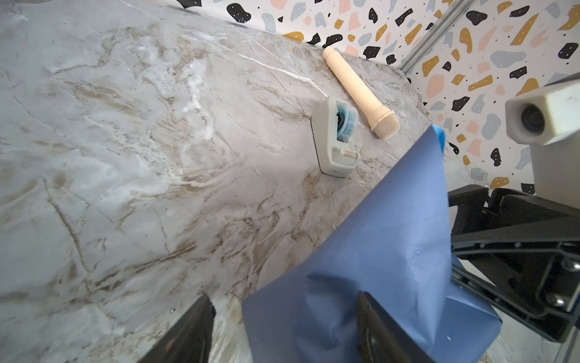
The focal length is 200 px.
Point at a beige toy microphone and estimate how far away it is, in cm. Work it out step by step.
Location: (383, 122)
Endpoints: (333, 48), (392, 135)
Size in pixels = √((392 − 333)² + (135 − 48)²) = 105 px
True size ≈ 22.3 cm
Distance = focal length × true size / size in pixels = 200 × 22.3 / 105 = 42.5 cm
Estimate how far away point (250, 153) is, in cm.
27.8
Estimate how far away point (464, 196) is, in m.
0.18
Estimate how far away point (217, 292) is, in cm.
19.6
